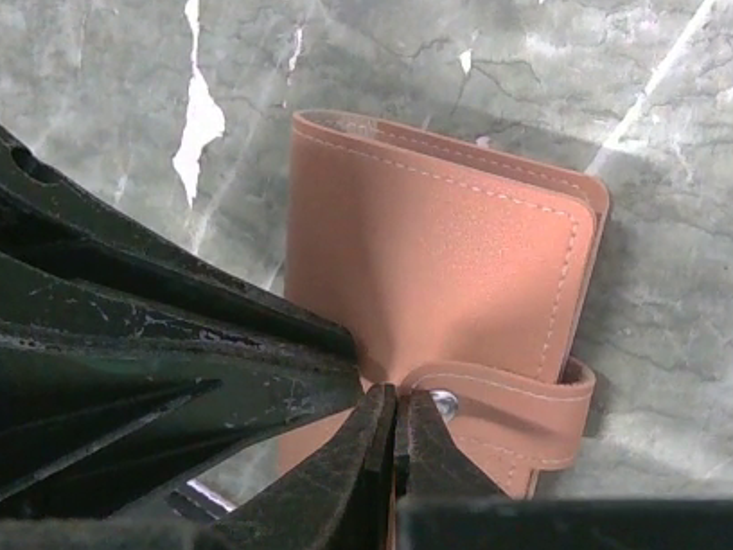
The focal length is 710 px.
Q: Camera distance of the spot at pixel 44,513?
A: 14.7 cm
Q: How much distance separates the camera from the spot at pixel 385,331?
A: 16.4 cm
Q: Taking 20 cm as the threshold, is the spot at pixel 135,238 beyond it from the camera? True or false?
A: false
Q: how far between the spot at pixel 135,238 and the spot at pixel 44,513
A: 6.0 cm
Q: What depth would a depth sensor at the camera report for the spot at pixel 552,387?
A: 14.4 cm
Q: Tell me if the spot at pixel 354,146 is nearer to the camera than 7 cm. True or false?
A: false
Q: does the camera sit more than 8 cm from the spot at pixel 611,281
True or false?
A: true
